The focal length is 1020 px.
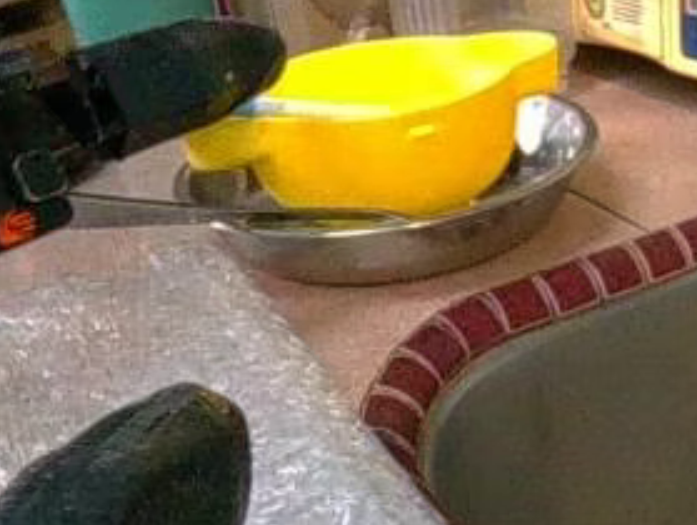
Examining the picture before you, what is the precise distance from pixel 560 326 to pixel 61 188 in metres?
0.159

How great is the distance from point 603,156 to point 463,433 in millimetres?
169

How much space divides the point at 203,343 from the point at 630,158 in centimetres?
21.1

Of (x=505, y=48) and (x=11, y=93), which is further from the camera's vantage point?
(x=505, y=48)

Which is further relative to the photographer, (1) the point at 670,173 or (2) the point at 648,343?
(1) the point at 670,173

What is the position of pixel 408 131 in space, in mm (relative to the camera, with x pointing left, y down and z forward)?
(-21, -43, 338)

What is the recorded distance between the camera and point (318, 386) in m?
0.271

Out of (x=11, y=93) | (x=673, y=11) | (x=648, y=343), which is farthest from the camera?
(x=673, y=11)

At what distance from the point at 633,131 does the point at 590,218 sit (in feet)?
0.306

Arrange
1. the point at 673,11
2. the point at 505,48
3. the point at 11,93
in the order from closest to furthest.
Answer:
the point at 11,93 < the point at 505,48 < the point at 673,11

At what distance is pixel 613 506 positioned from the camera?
0.362 metres

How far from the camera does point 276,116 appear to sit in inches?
13.66

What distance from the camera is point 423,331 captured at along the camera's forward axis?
1.050 feet

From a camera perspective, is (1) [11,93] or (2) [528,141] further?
(2) [528,141]

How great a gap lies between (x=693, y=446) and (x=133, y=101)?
9.21 inches

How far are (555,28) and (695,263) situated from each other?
0.634ft

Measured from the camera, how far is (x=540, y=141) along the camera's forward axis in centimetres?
39.8

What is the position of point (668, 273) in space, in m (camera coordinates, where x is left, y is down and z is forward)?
(-0.112, 0.003, 0.343)

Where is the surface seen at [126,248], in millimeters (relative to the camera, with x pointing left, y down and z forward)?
(88, -4, 427)

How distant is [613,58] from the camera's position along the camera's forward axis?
1.796 feet

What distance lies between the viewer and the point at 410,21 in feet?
1.723

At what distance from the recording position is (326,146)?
34.2 cm

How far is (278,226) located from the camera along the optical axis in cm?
35.8
